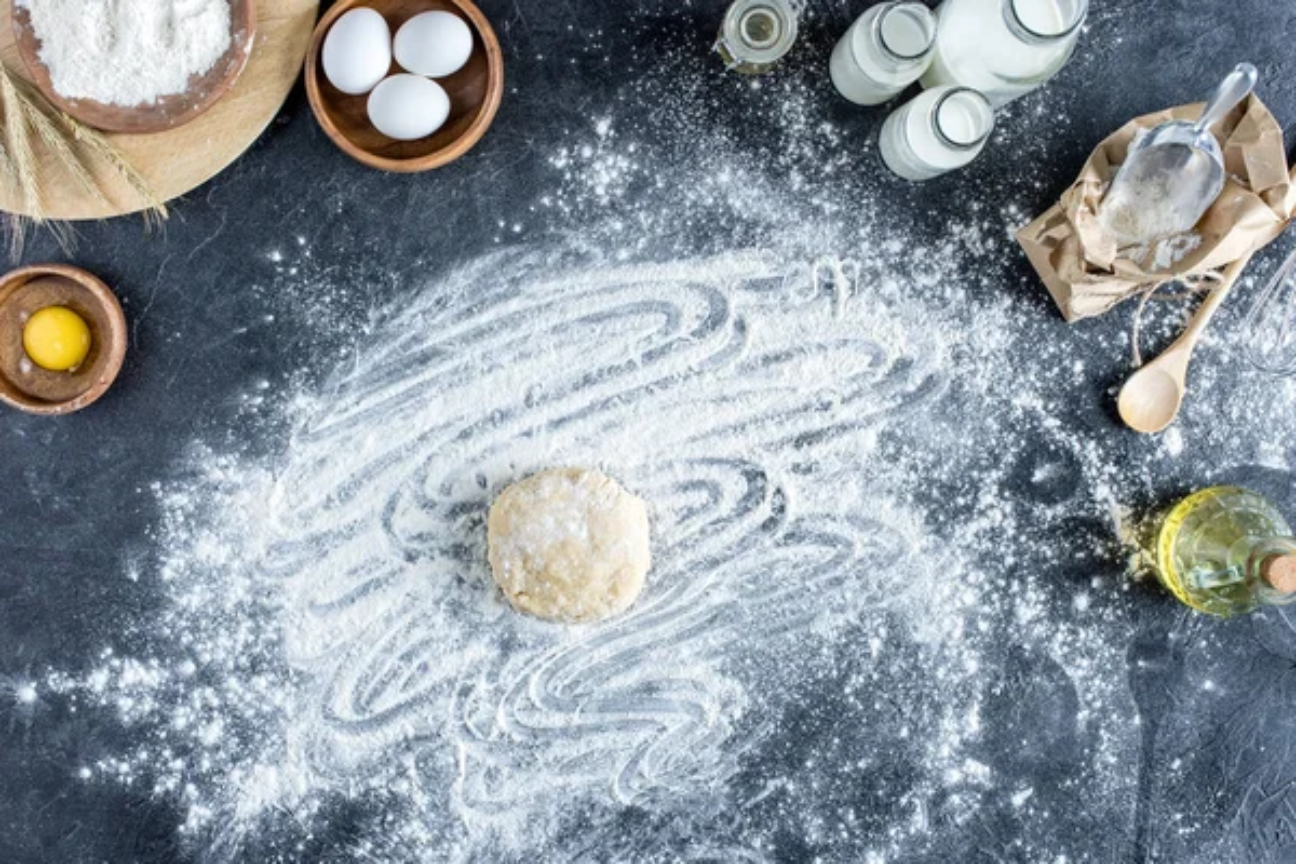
Looking at this photo, what's the depth of the bottle of milk at [936, 132] (cm)? Return JSON.
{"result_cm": 116.9}
Estimate, in the real 3D scene, the distance from the brown paper bag at [1199, 253] to the egg shell at [357, 50]. Report lengths in cm. Return JSON.
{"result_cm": 59.4}
Distance of the white egg at [409, 106] from the lens (cm)? Return JSON.
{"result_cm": 115.7}
Range to the ball of raw dough (cm)? Return JSON.
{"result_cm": 117.9}
What's the camera's distance to the egg shell at [357, 50] (cm)? Return JSON.
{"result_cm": 115.2}
Estimate the camera's range to the brown paper bag. Report lengths in cm. Return JSON.
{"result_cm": 117.0}
